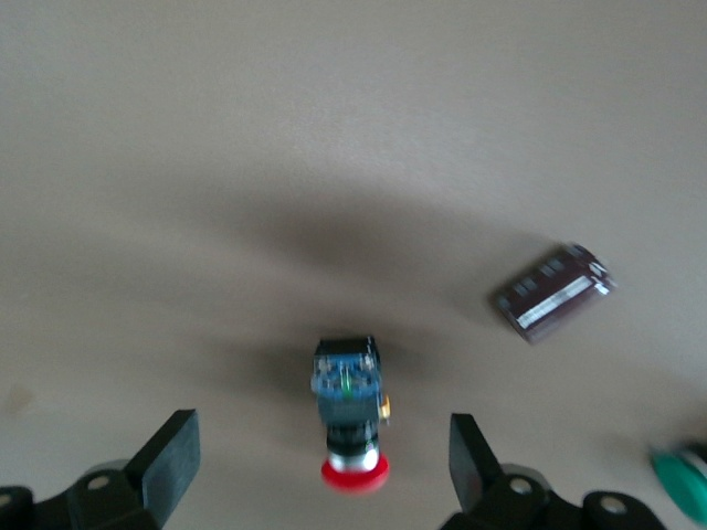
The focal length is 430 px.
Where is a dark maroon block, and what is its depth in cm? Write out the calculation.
Location: (570, 278)
Opposite edges: (508, 320), (598, 261)
Apparent size = sqrt((598 - 508)**2 + (320 - 261)**2) = 108 px
Real size ~ 5.4 cm
Distance from the camera = focal length * real size / apparent size = 430 * 5.4 / 108 = 21.5 cm
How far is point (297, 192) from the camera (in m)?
0.23
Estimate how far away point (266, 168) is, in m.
0.23
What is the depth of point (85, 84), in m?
0.23
